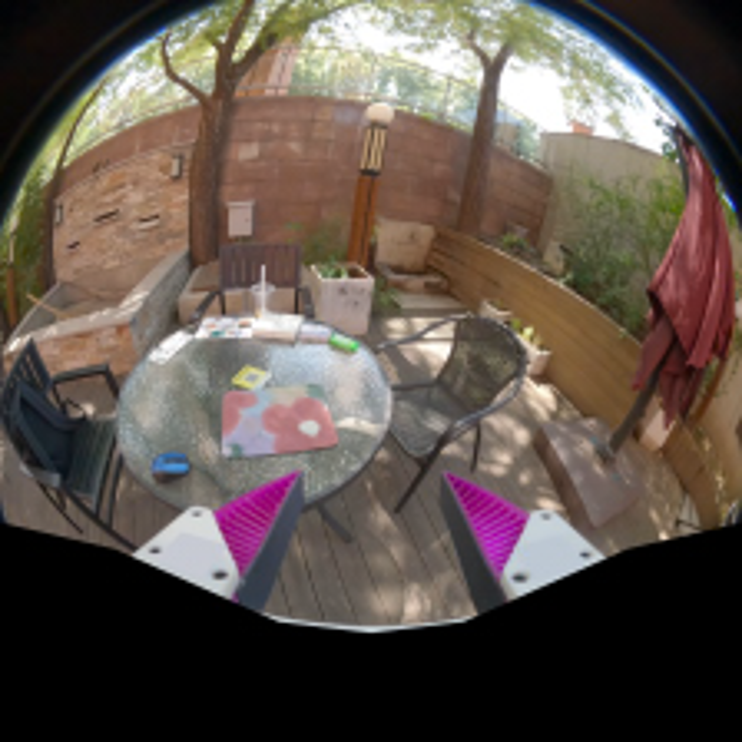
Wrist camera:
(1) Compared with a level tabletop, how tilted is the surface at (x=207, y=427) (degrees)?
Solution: 0
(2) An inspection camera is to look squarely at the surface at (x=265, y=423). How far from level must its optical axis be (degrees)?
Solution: 88
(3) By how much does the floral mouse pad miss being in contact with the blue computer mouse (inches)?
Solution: 3.3
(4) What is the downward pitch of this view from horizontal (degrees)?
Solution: 36
